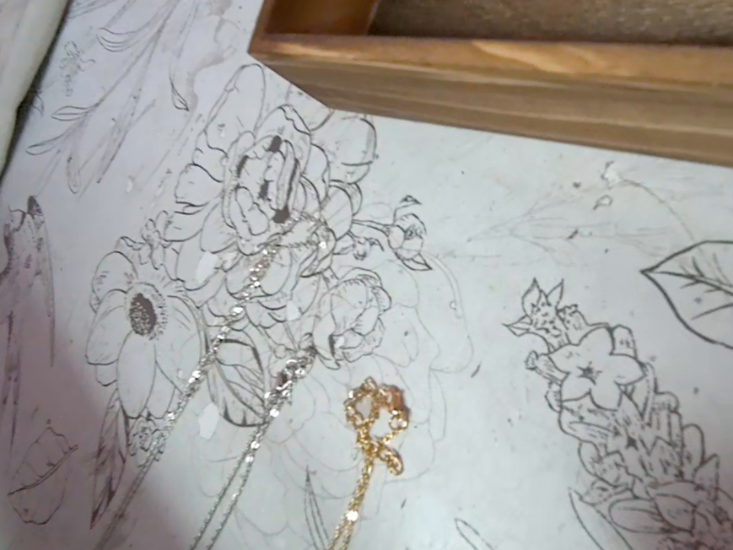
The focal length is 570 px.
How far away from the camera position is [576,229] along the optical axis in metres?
0.14

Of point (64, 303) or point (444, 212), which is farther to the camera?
point (64, 303)

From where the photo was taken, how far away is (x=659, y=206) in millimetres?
128

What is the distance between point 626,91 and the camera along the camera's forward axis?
105 millimetres

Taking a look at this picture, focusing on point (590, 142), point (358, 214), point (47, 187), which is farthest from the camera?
point (47, 187)

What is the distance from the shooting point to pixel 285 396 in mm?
195

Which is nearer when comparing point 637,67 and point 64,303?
point 637,67

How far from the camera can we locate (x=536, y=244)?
0.15 m

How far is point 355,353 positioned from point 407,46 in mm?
85

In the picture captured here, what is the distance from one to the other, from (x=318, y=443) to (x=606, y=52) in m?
0.13

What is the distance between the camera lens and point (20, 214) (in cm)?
36.8

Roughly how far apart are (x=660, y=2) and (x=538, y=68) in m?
0.05

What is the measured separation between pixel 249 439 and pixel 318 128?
0.11m

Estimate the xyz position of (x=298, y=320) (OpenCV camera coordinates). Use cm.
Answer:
(-2.1, 1.5, 20.0)

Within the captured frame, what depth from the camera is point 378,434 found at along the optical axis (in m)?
0.17

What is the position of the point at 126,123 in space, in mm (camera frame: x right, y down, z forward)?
(-115, -69, 311)

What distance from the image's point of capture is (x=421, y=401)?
6.31 inches

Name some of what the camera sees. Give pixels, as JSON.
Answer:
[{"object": "gold chain", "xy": [376, 418]}]
